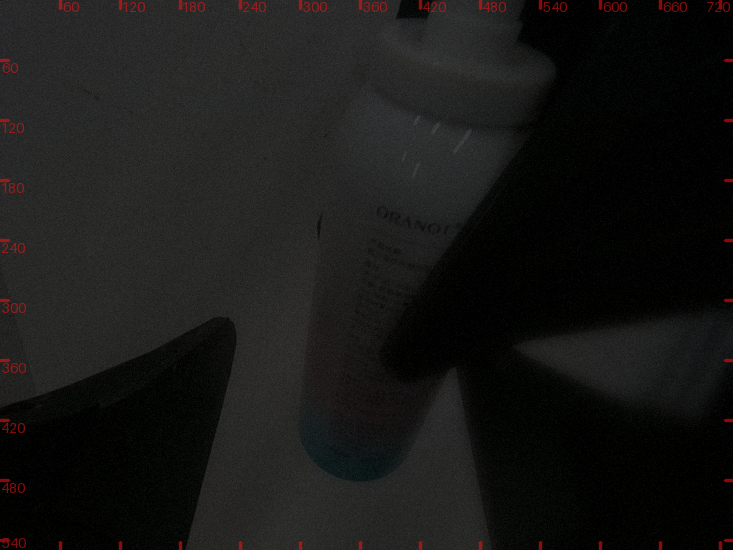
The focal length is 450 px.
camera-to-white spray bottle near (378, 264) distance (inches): 3.7
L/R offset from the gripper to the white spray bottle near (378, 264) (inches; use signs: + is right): 0.4
